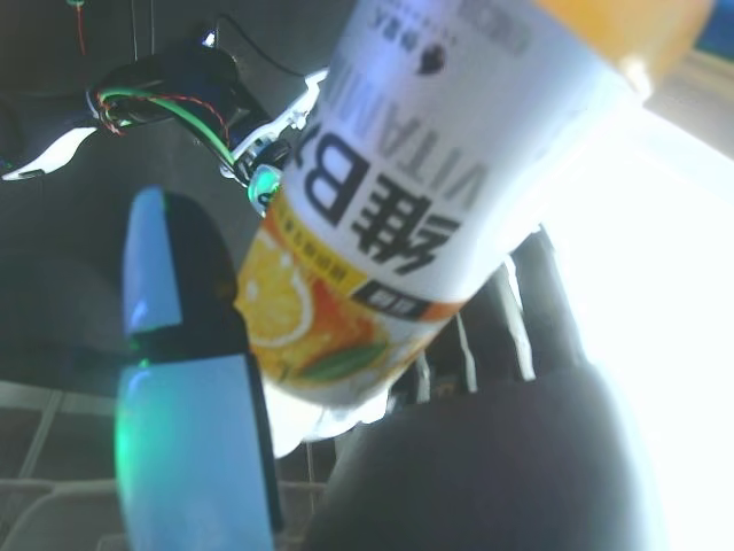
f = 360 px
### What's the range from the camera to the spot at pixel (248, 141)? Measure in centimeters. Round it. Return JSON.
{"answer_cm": 36}

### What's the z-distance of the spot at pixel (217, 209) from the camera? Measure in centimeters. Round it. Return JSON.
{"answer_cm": 58}

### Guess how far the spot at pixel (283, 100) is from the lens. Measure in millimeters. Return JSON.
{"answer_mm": 388}

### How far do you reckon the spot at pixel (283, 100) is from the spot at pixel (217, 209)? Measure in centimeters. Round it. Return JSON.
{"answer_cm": 26}

